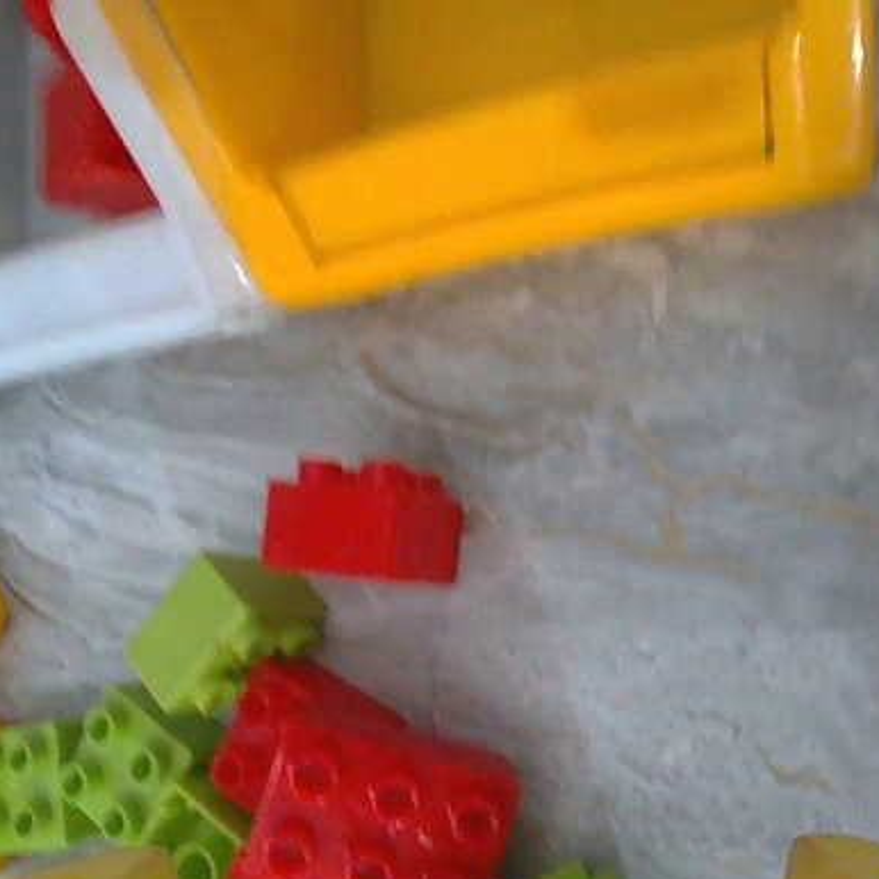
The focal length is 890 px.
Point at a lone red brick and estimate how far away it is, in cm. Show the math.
Pixel: (363, 518)
Edges: (267, 508), (464, 531)
Size in pixels = √((464 − 267)² + (531 − 508)²) = 198 px
Real size ≈ 4.3 cm
Depth = focal length × real size / size in pixels = 890 × 4.3 / 198 = 19.3 cm
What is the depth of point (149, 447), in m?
0.243
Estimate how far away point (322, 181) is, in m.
0.169
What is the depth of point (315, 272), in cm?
18.0
